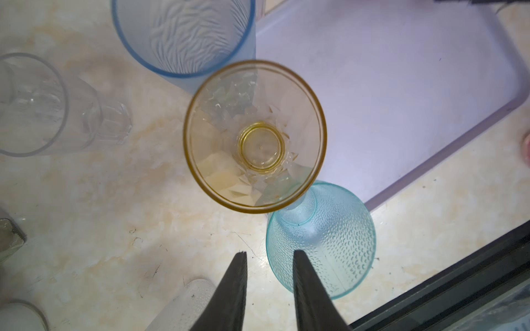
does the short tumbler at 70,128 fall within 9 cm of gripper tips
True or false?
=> false
